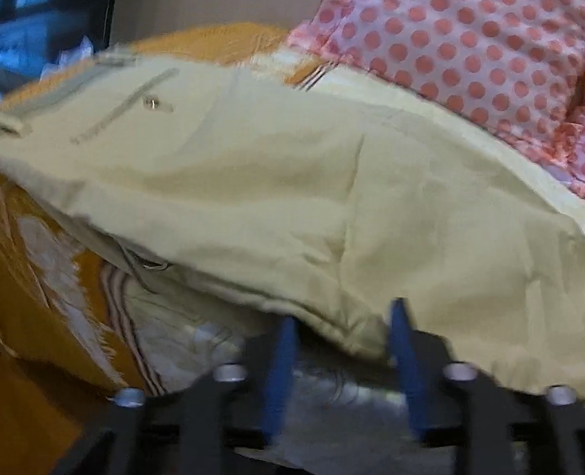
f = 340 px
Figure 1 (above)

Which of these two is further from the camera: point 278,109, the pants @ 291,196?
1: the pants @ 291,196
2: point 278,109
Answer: 2: point 278,109
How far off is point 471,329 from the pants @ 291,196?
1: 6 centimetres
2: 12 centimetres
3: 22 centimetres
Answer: 2: 12 centimetres
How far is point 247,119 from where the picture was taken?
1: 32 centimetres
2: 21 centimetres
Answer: 2: 21 centimetres
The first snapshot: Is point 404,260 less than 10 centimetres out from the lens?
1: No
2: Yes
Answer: 1: No
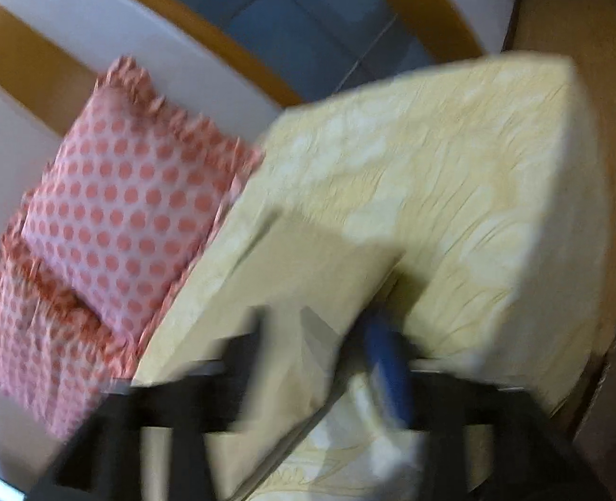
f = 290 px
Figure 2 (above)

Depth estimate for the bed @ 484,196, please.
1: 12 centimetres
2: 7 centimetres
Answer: 1: 12 centimetres
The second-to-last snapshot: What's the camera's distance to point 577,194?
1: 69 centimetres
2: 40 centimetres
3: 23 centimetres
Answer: 2: 40 centimetres
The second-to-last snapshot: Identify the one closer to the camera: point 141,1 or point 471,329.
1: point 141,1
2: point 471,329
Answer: 2: point 471,329
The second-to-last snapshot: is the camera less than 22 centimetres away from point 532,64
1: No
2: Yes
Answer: 1: No
